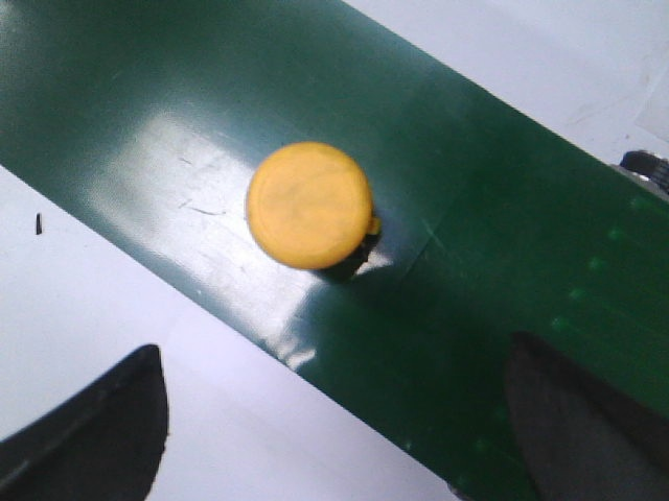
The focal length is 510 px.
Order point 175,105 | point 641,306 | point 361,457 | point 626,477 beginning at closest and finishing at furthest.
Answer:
1. point 626,477
2. point 641,306
3. point 175,105
4. point 361,457

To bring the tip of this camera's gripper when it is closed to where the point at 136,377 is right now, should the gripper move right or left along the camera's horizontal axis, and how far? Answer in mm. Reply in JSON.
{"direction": "left", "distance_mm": 40}

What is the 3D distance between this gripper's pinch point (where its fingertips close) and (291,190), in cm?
4.9

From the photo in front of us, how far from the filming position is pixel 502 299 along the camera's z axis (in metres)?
0.217

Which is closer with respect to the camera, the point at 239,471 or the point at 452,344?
the point at 452,344

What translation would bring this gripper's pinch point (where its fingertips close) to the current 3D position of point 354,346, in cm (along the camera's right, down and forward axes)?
(0.7, 1.4, 10.4)

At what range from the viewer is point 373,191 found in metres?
0.224

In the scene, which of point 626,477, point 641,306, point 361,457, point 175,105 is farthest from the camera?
point 361,457

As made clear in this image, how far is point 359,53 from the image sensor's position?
22.8 centimetres

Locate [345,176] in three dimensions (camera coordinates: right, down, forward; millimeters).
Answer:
(4, -16, 132)

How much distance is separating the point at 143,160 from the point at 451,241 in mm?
141

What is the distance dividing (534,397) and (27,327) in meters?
0.295

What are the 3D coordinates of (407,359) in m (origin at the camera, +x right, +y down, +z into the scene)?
(0.032, 0.051, 0.218)

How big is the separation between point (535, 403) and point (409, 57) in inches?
6.58

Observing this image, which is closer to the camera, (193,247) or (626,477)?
(626,477)

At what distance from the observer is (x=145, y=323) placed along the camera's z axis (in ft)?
0.978

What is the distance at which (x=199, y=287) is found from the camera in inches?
8.93

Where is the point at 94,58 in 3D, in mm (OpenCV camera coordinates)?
(-108, -82, 238)

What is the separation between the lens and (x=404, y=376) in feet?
0.714

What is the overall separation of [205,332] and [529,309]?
0.176m

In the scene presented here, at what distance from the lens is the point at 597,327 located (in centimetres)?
21.4

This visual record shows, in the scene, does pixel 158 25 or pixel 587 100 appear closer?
pixel 158 25

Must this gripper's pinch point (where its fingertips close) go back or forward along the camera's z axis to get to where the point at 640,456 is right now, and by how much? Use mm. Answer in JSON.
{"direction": "back", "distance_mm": 48}

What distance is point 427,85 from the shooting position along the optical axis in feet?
0.736

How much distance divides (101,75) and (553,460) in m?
0.233

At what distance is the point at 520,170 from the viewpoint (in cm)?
22.0

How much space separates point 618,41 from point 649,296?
15.9cm
